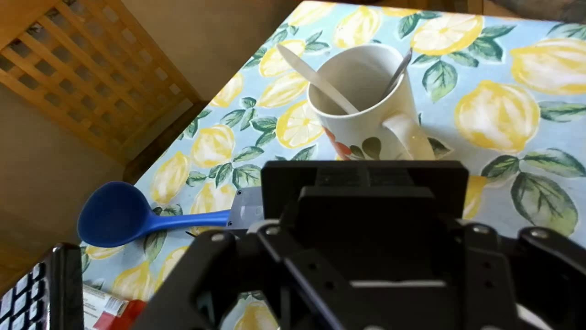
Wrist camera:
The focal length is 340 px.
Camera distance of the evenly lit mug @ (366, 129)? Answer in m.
0.266 m or so.
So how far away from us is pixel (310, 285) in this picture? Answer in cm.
8.7 cm or so.
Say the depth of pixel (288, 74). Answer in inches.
Somewhere near 19.7 in.
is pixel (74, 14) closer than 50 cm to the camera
no
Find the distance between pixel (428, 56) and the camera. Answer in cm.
The camera is 40.0 cm from pixel (428, 56).
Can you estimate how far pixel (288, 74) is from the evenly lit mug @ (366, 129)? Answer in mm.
The distance is about 266 mm.
